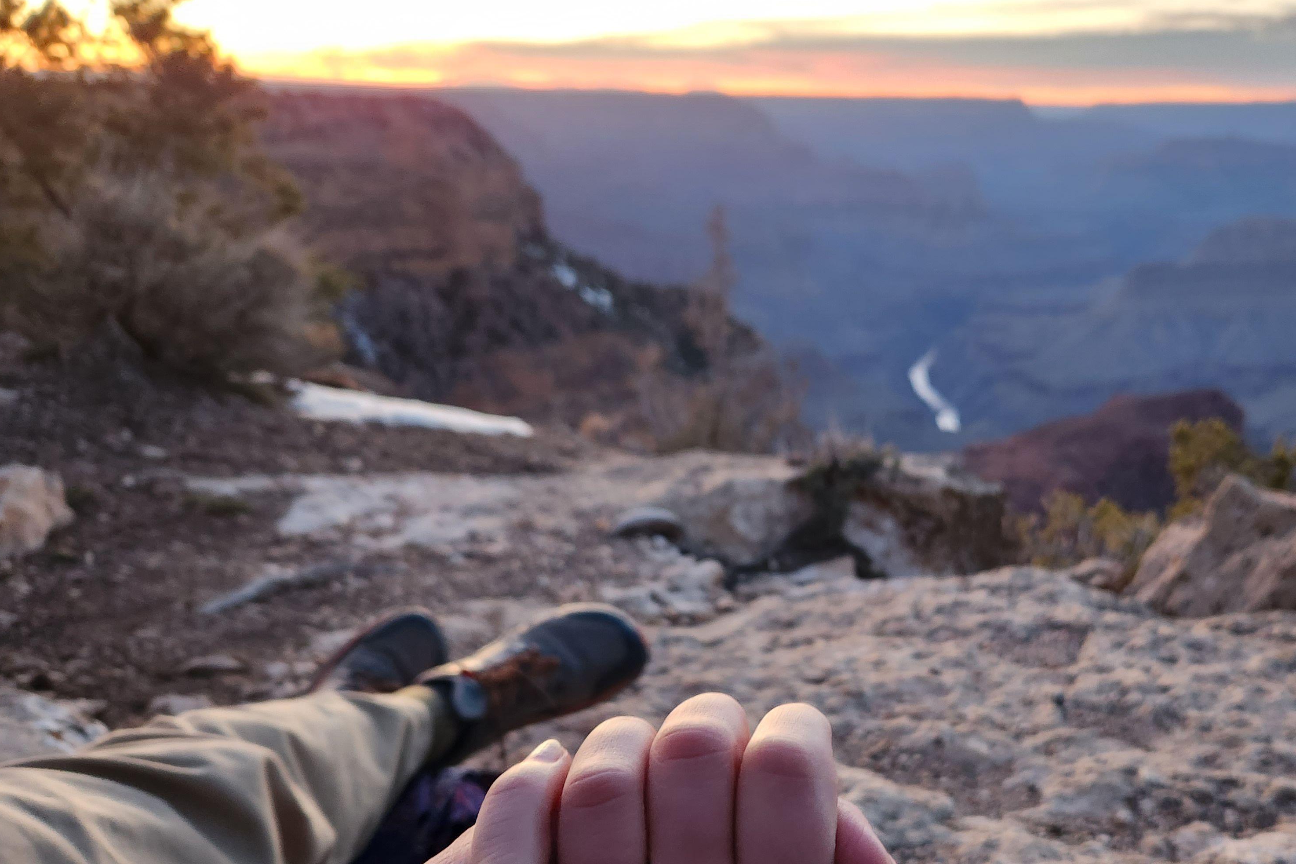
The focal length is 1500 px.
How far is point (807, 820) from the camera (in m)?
0.64
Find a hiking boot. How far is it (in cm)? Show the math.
Pixel: (539, 675)
Edge pixels: (451, 710), (638, 632)
Size in the image = sqrt((638 - 451)^2 + (710 - 632)^2) = 203 px
True size: about 21.1 cm
Depth = focal length * true size / size in the image = 1500 * 21.1 / 203 = 155.9 cm
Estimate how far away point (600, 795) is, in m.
0.64
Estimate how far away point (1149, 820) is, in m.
1.47
